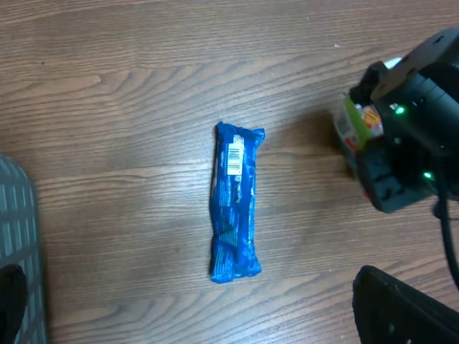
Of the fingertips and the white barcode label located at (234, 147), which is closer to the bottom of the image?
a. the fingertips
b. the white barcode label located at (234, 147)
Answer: a
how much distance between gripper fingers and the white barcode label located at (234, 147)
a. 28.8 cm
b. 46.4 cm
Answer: a
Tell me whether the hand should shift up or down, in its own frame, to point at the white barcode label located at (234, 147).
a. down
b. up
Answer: a
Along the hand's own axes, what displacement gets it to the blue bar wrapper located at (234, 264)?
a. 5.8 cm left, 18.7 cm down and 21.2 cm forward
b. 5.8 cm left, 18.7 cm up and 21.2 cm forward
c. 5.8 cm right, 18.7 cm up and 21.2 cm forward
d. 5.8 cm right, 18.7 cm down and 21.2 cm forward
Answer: d
